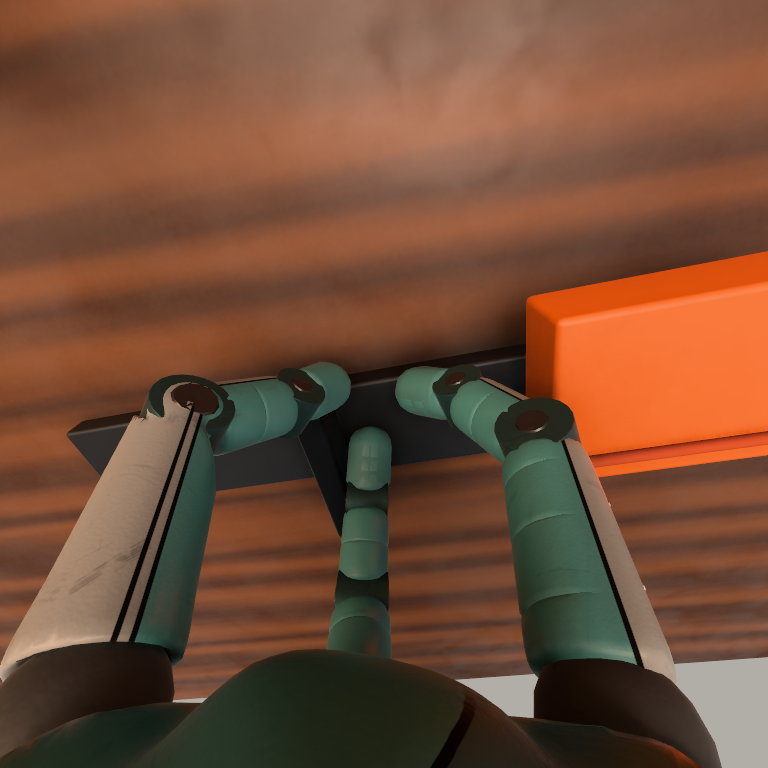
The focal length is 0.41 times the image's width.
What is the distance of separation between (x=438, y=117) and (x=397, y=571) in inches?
9.66

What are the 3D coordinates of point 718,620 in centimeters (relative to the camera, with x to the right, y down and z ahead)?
(25.3, 17.9, 25.6)

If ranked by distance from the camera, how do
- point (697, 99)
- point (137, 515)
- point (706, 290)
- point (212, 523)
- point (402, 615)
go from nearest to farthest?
1. point (137, 515)
2. point (706, 290)
3. point (697, 99)
4. point (212, 523)
5. point (402, 615)

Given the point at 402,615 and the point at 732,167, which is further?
the point at 402,615

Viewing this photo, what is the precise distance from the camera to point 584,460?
0.227ft

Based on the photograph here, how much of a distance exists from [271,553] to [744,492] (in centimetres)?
28.2

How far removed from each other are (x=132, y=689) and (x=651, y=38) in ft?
0.61

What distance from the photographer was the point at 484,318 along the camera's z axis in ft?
0.47

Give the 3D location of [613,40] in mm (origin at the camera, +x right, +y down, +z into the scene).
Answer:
(68, -101, 99)

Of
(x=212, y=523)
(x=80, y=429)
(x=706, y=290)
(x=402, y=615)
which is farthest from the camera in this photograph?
(x=402, y=615)

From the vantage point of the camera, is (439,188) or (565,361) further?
(439,188)

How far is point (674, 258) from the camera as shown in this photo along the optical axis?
12.9 centimetres

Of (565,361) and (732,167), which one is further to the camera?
(732,167)

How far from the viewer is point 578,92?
10.5 cm

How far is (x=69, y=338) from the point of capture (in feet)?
0.49

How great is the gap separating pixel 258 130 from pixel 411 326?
0.281 ft

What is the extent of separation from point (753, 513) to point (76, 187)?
364 millimetres

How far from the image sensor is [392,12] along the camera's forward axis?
0.319ft

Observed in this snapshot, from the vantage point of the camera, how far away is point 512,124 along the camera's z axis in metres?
0.11

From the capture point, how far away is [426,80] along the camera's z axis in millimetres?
104

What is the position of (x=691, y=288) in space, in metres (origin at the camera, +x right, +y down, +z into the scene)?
(0.080, -0.025, 0.088)

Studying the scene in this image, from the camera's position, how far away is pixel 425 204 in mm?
121

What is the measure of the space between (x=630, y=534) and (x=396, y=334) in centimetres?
19.6
